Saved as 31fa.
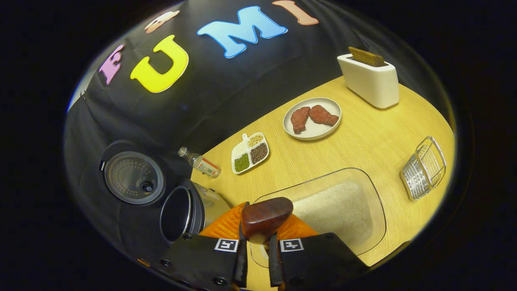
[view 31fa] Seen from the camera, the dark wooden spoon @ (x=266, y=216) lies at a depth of 7.0 centimetres.
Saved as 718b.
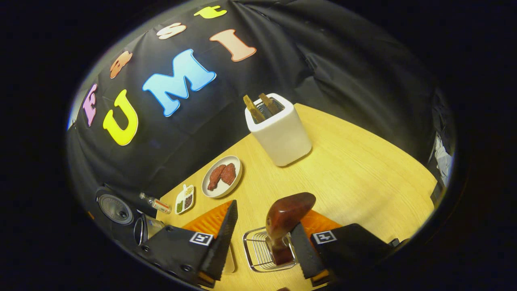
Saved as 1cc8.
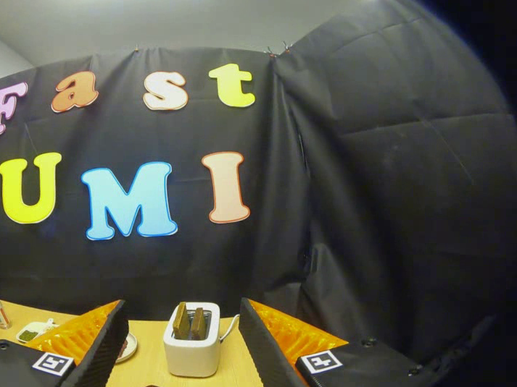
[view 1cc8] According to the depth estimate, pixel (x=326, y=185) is 95.3 centimetres from the camera.
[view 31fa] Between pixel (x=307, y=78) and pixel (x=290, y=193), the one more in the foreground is pixel (x=290, y=193).
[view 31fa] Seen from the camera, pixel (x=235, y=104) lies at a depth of 62.8 centimetres.
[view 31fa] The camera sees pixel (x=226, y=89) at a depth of 57.0 centimetres.
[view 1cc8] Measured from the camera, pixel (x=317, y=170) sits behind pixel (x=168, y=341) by 61.4 centimetres.
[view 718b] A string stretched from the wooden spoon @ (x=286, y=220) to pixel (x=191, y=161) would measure 77.3 centimetres.
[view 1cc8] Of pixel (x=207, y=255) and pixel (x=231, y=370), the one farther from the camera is pixel (x=207, y=255).
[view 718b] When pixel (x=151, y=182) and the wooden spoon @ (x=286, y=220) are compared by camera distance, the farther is pixel (x=151, y=182).
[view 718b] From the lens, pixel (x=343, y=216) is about 17.4 centimetres away.
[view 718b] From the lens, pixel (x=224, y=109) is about 66.4 centimetres away.
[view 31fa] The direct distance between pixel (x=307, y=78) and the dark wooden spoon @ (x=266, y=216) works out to 74.1 centimetres.
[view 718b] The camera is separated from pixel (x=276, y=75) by 67.0 centimetres.
